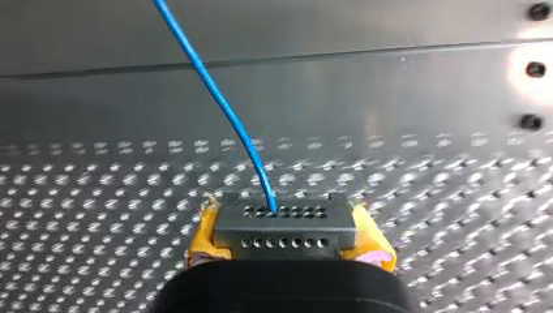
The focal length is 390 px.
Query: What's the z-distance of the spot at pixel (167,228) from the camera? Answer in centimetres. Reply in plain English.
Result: Close to 30.2 cm.
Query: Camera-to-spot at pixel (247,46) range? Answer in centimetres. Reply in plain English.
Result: It's 25.0 cm away.
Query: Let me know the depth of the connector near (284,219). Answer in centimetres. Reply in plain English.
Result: Close to 11.8 cm.
